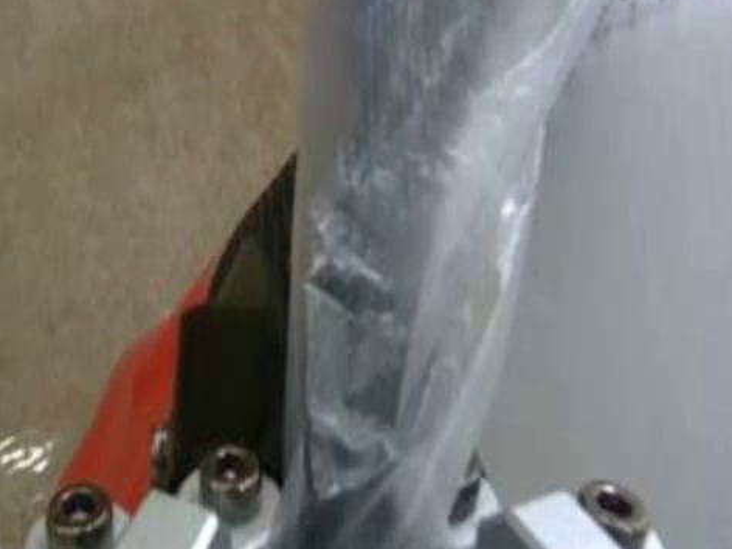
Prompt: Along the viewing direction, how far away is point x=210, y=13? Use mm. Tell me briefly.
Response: Point x=210, y=13 appears at a camera distance of 721 millimeters.

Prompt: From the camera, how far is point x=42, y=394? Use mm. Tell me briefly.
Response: From the viewpoint of this photo, point x=42, y=394 is 491 millimeters away.

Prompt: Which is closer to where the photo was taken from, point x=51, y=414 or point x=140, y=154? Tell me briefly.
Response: Comparing how far point x=51, y=414 and point x=140, y=154 are from the camera, the nearer is point x=51, y=414.

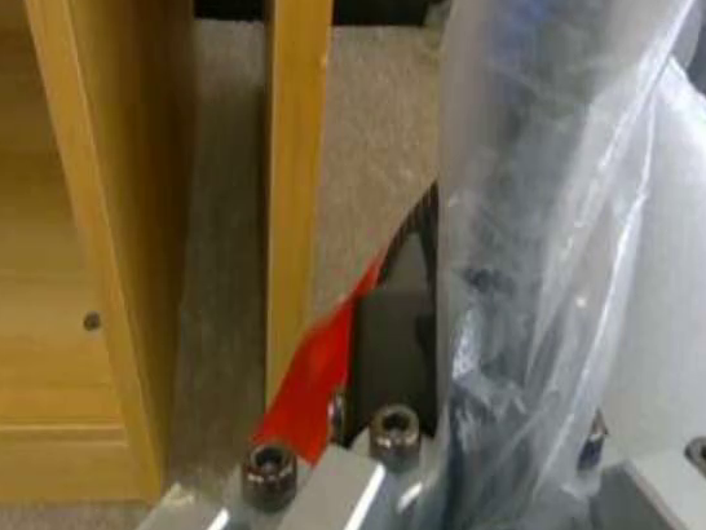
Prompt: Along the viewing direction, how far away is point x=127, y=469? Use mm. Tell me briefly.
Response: Point x=127, y=469 appears at a camera distance of 489 millimeters.

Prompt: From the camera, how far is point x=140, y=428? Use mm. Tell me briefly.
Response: From the viewpoint of this photo, point x=140, y=428 is 451 millimeters away.

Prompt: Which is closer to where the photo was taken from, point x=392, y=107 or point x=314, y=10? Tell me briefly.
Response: Comparing how far point x=392, y=107 and point x=314, y=10 are from the camera, the nearer is point x=314, y=10.

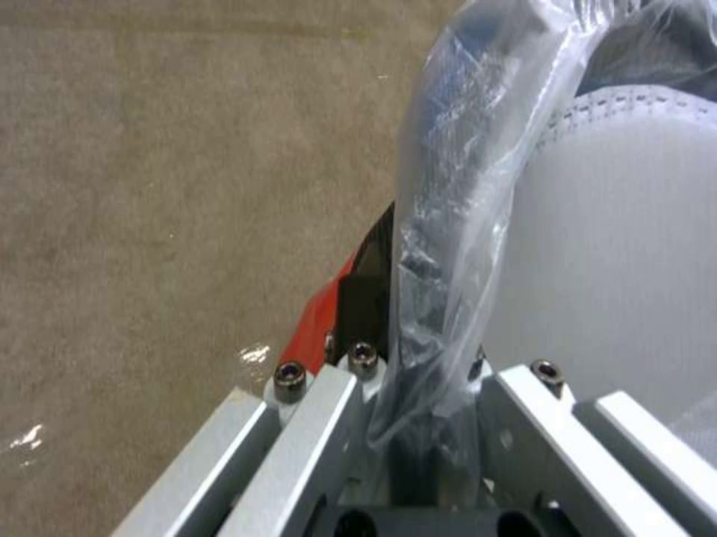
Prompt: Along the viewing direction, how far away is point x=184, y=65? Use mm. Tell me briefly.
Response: Point x=184, y=65 appears at a camera distance of 749 millimeters.

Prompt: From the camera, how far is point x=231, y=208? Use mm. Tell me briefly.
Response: From the viewpoint of this photo, point x=231, y=208 is 635 millimeters away.

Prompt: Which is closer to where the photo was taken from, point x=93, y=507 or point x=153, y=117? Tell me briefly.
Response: Comparing how far point x=93, y=507 and point x=153, y=117 are from the camera, the nearer is point x=93, y=507.

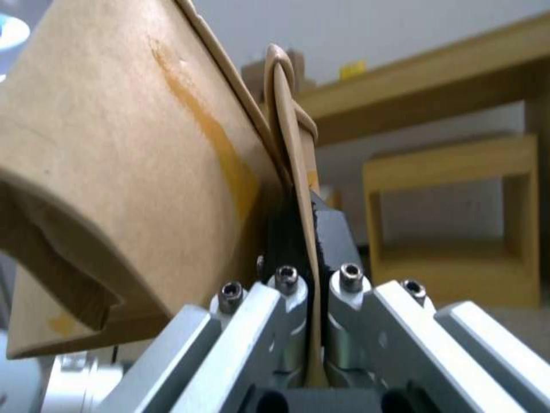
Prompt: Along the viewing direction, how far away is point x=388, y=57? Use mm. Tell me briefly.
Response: Point x=388, y=57 appears at a camera distance of 1545 millimeters.

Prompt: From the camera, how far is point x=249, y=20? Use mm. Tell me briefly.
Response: From the viewpoint of this photo, point x=249, y=20 is 1881 millimeters away.

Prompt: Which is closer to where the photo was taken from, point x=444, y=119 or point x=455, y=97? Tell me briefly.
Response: Comparing how far point x=444, y=119 and point x=455, y=97 are from the camera, the nearer is point x=455, y=97.

